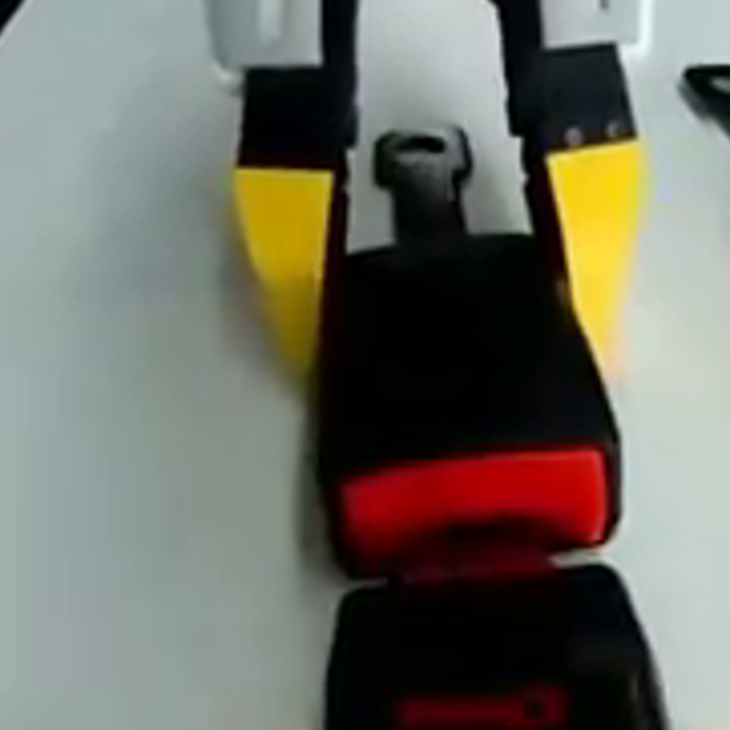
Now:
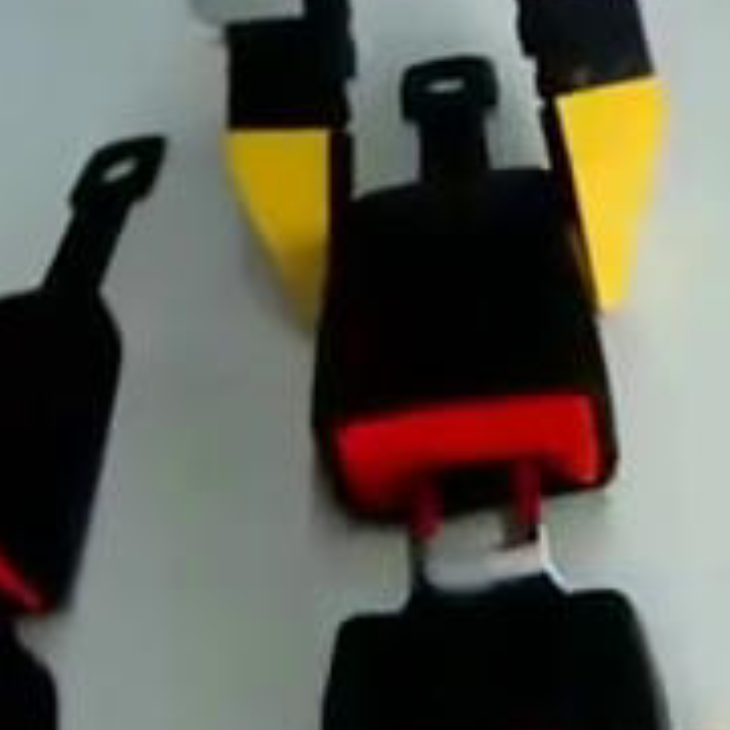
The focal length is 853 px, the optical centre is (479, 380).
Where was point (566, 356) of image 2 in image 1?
moved
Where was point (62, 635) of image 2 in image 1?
hidden
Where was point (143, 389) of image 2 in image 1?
hidden
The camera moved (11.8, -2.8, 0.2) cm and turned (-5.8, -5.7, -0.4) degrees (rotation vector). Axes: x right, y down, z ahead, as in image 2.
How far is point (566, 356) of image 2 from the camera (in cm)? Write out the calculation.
Match in image 1: it moved, so can't triangulate
Depth by eye ~ 14.1 cm
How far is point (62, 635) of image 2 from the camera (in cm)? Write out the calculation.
Match in image 1: hidden, so can't triangulate
Depth by eye ~ 15.2 cm
